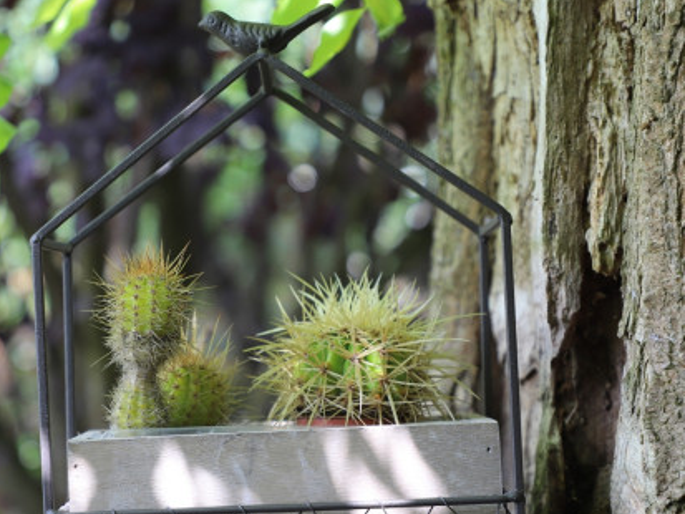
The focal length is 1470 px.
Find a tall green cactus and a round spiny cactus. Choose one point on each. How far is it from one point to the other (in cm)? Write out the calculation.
Tall green cactus: pixel (143, 332), depth ~ 72.3 cm
Round spiny cactus: pixel (357, 357), depth ~ 70.5 cm
Gap across the image ~ 10.5 cm
Depth gap = 72.3 - 70.5 = 1.8 cm
Straight-line distance = sqrt(gap across the image**2 + depth gap**2) = sqrt(10.5**2 + 1.8**2) = 10.7 cm
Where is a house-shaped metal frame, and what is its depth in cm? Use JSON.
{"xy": [405, 179], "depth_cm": 75.9}
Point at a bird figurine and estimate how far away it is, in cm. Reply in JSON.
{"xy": [259, 32], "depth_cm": 69.7}
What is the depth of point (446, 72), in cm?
92.0
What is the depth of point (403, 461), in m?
0.693
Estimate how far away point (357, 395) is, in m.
0.714
